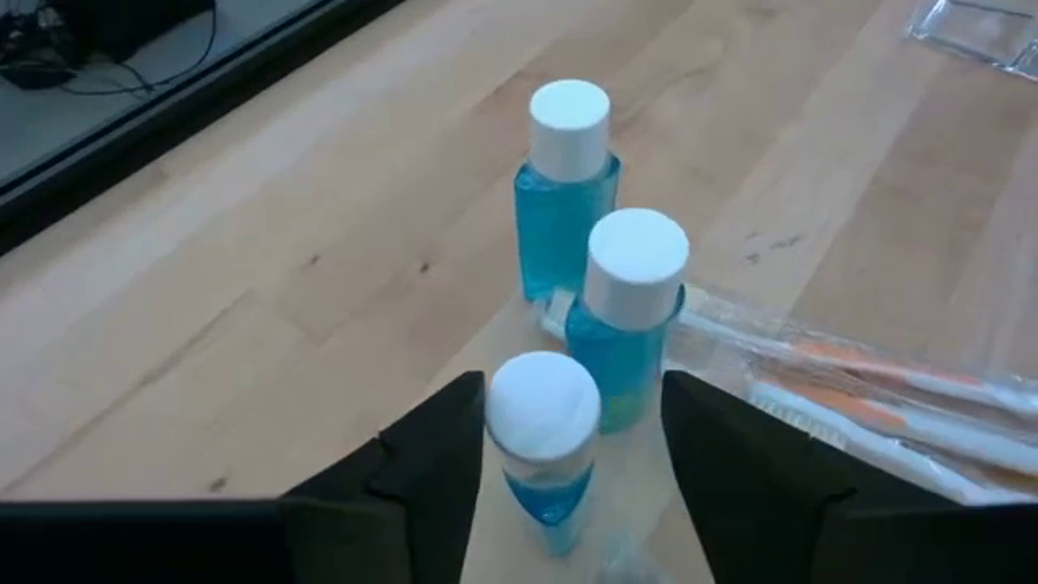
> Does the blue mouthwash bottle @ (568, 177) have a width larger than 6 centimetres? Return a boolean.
false
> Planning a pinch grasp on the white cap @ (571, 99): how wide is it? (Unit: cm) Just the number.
2
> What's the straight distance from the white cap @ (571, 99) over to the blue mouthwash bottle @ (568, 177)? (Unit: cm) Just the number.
2
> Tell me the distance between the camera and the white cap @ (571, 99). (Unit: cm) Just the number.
14
